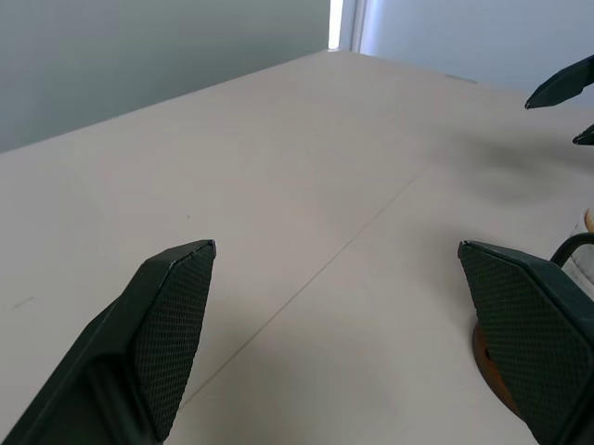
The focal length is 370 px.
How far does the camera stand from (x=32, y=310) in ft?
0.931

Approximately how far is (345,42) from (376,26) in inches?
3.37

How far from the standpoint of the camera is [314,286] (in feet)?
1.018

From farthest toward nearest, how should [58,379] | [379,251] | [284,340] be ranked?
[379,251]
[284,340]
[58,379]

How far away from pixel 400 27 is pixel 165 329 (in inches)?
40.43

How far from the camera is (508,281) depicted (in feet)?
0.259

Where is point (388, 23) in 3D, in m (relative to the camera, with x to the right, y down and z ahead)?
(0.232, -0.513, 0.920)

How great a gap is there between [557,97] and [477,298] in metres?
0.304

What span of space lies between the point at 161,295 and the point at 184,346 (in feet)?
0.056

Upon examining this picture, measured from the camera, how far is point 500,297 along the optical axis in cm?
8.2

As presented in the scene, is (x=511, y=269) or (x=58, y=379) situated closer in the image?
(x=58, y=379)

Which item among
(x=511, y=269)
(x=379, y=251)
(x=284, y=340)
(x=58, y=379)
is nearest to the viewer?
(x=58, y=379)

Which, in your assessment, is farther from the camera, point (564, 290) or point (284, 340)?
point (284, 340)

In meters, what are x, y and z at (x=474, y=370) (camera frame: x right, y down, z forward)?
(0.122, 0.100, 0.248)

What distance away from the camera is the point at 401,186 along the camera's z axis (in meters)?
0.429

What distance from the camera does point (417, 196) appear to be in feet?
1.359

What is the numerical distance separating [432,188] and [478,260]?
0.357 meters

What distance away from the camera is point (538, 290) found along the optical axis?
6.9cm

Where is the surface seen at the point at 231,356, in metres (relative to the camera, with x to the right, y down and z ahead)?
(-0.046, 0.093, 0.255)

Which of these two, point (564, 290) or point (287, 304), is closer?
point (564, 290)

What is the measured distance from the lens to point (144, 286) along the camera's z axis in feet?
0.226

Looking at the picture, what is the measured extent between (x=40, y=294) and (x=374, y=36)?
951 mm

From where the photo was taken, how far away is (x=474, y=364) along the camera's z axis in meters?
0.252
